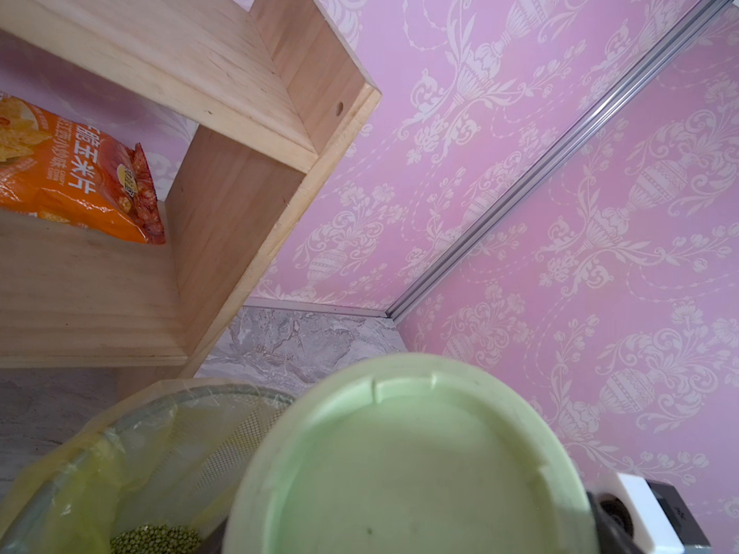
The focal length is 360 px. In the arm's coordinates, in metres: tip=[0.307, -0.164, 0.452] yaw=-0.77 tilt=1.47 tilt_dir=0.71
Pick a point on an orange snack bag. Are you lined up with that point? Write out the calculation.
Orange snack bag: pixel (12, 156)
Going straight down, the gripper lands at: (414, 511)
Gap right in the picture ≈ -0.252 m
Gap up in the picture ≈ 0.236 m
Picture right, in the arm's axes = (cos(yaw), sin(yaw)) = (cos(-0.77), sin(-0.77)) = (0.718, -0.696)
Picture up, in the arm's axes = (-sin(yaw), cos(yaw)) = (0.696, 0.718)
Move = gap right × picture right + gap up × picture up = -0.252 × (0.718, -0.696) + 0.236 × (0.696, 0.718) = (-0.017, 0.345) m
Target = tip + move = (0.307, -0.164) + (-0.017, 0.345) = (0.290, 0.181) m
Distance to move = √((-0.017)² + 0.345²) = 0.345 m
Lined up (within 0.02 m)? 0.345 ≥ 0.02, so no
